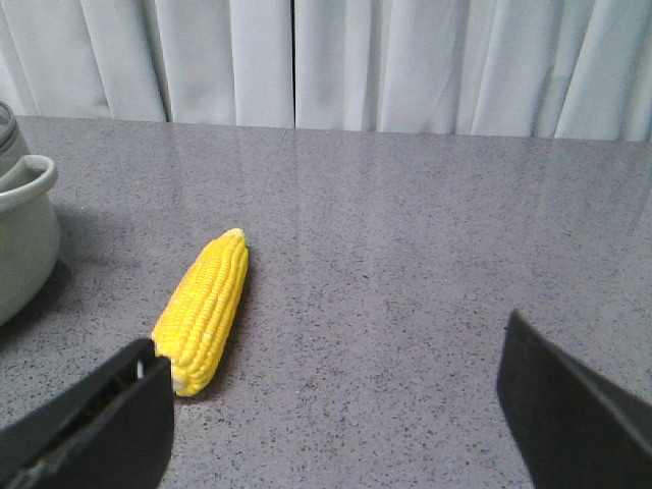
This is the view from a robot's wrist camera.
does point [545, 394] sit closer to the lens than point [417, 362] does
True or false? -> true
does point [322, 305] sit closer to the lens than point [187, 441] does
True or false? -> false
does point [191, 236] sit closer to the lens than point [649, 390] does
True or false? -> false
Find the depth of point [537, 351]. -> 9.9 cm
Please determine how far apart point [649, 390] and point [187, 441] are. -> 32.0 cm
What is the Euclidean distance between point [417, 362] and point [545, 394]? -> 29.3 cm
